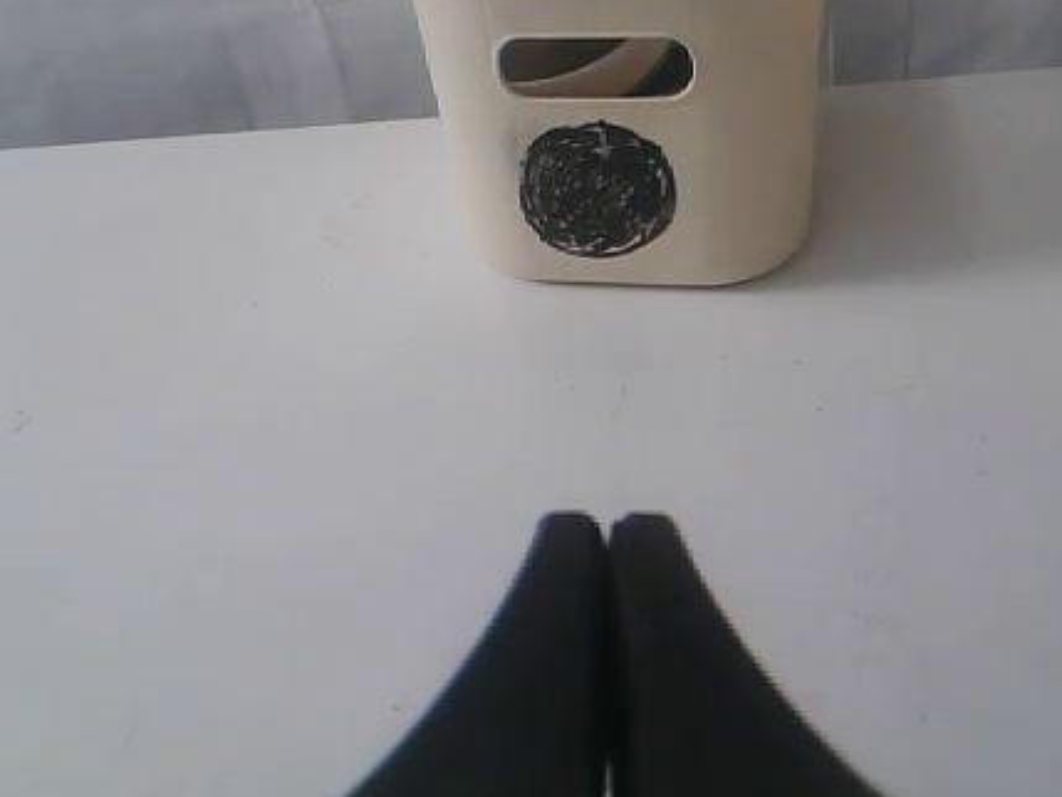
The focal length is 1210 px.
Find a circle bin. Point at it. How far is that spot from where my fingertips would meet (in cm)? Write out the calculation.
Where the fingertips would meet: at (606, 602), depth ≈ 12.0 cm
Circle bin: at (684, 189), depth ≈ 49.2 cm
Forward = object depth - fingertip depth = 49.2 - 12.0 = 37.2 cm
Right of the fingertips ≈ 3.7 cm
Down from the fingertips ≈ -6.8 cm
Straight-line distance = sqrt(forward^2 + right^2 + down^2) = sqrt(37.2^2 + 3.7^2 + (-6.8)^2) = 38.0 cm
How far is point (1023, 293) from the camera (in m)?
0.50
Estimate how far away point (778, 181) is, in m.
0.50
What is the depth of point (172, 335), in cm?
53.5
